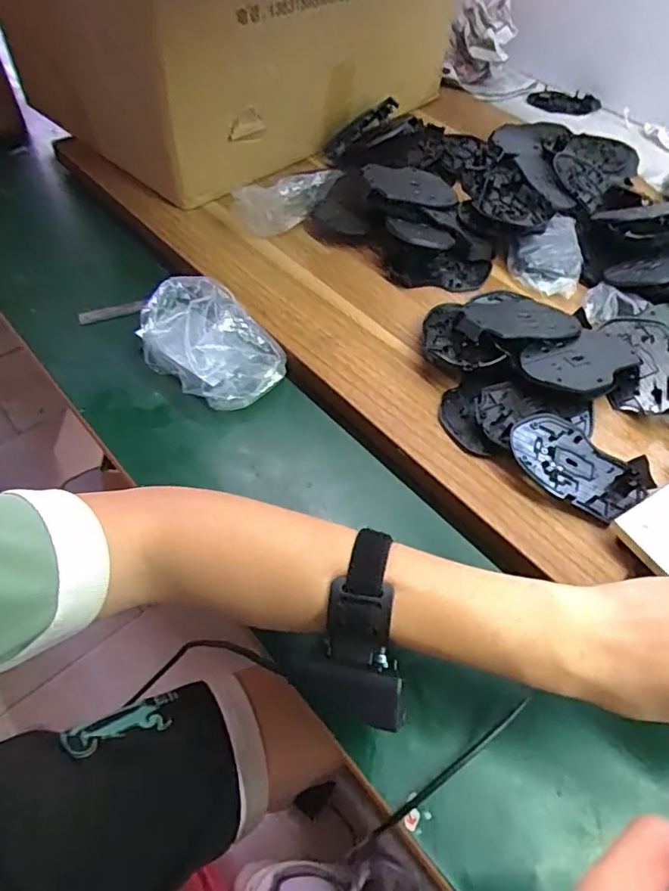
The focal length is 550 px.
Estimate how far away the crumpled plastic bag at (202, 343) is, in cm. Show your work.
Endpoints: (153, 292), (260, 398)
Real size ≈ 13.7 cm
Apparent size = sqrt((260 - 153)^2 + (398 - 292)^2) = 151 px
Depth = focal length * real size / apparent size = 550 * 13.7 / 151 = 49.9 cm
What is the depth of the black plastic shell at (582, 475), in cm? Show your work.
Endpoints: (509, 436), (644, 499)
Real size ≈ 11.8 cm
Apparent size = sqrt((644 - 509)^2 + (499 - 436)^2) = 149 px
Depth = focal length * real size / apparent size = 550 * 11.8 / 149 = 43.6 cm
